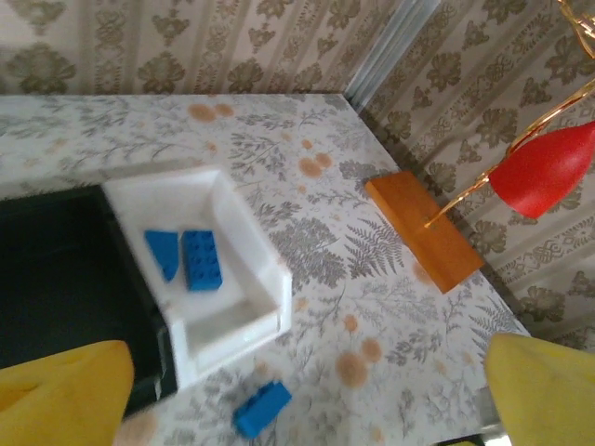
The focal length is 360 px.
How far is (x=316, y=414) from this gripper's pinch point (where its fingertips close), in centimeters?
30.7

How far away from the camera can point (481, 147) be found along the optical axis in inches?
25.01

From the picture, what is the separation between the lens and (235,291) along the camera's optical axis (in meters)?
0.39

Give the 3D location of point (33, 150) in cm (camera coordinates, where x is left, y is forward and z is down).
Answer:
(28.5, 38.2, -7.8)

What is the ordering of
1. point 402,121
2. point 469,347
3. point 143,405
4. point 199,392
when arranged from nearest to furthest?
point 143,405 → point 199,392 → point 469,347 → point 402,121

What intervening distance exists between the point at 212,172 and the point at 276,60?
325 mm

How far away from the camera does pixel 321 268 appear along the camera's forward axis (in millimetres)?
468

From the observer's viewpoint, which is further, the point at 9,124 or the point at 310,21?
the point at 310,21

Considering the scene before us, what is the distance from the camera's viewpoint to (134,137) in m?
0.45

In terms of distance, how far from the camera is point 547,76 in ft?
1.77

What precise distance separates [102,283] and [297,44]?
0.48m

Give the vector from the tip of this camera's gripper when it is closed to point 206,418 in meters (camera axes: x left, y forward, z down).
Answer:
(0.084, 0.220, 0.136)

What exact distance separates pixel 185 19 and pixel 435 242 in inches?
19.10

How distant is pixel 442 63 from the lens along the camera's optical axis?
2.150ft

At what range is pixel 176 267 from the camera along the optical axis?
1.130 feet

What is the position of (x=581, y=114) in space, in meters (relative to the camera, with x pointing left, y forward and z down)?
(-0.404, 0.515, -0.157)

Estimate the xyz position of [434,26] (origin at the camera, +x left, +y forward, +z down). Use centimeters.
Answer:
(-24.3, 65.1, -35.8)

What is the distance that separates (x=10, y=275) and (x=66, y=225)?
2.40 inches

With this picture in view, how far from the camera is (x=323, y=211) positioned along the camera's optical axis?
532mm

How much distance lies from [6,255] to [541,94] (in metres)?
0.70

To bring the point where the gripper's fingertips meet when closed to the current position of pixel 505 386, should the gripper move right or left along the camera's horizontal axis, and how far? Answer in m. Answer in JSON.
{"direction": "right", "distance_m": 0.047}

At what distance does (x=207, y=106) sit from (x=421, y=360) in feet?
1.53

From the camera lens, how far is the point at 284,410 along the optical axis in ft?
1.14

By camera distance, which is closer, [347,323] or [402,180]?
[347,323]

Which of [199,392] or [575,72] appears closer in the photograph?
[199,392]

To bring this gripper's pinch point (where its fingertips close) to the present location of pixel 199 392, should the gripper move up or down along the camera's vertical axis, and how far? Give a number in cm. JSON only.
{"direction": "down", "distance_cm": 11.7}

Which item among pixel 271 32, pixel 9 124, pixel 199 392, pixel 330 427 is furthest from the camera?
pixel 271 32
